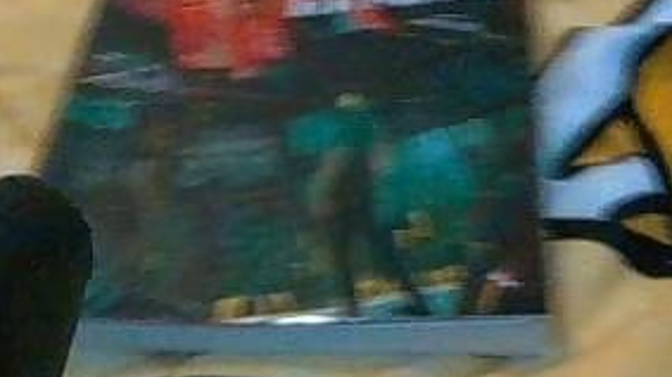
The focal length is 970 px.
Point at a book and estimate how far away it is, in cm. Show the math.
Pixel: (295, 136)
Edges: (59, 117), (530, 86)
Size in pixels = √((530 − 59)² + (117 − 86)²) = 472 px
Actual size ≈ 13.8 cm
Depth = focal length × actual size ÷ size in pixels = 970 × 13.8 ÷ 472 = 28.4 cm
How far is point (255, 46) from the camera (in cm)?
29.5
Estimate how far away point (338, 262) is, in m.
0.240
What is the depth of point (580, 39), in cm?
27.7
